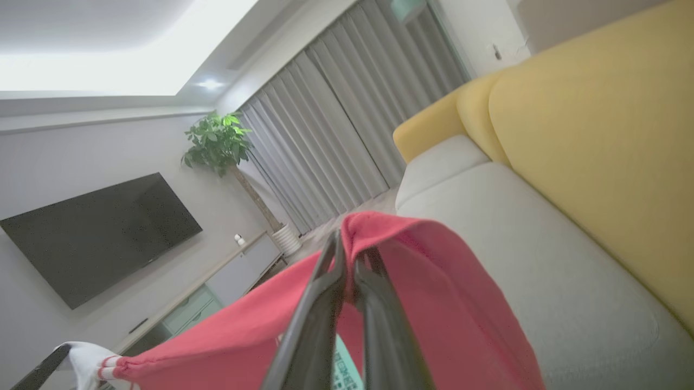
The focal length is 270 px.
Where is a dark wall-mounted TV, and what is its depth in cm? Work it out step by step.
Location: (95, 236)
Edges: (81, 195), (130, 274)
Span in pixels = √((130 - 81)² + (274 - 195)²) = 93 px
Actual span ≈ 71.6 cm
Distance = focal length × actual span / span in pixels = 270 × 71.6 / 93 = 207.9 cm
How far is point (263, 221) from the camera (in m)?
3.76
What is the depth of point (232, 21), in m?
2.58
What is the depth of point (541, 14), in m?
1.02
